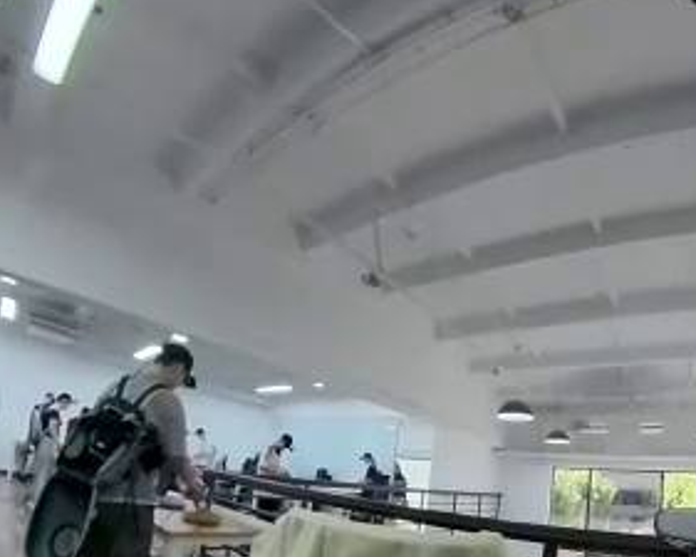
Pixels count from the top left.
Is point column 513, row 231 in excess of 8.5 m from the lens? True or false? False.
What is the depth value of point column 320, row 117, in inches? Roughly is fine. 107 in.
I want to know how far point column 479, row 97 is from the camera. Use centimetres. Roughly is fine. 267 cm.
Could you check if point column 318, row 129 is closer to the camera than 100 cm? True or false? False.
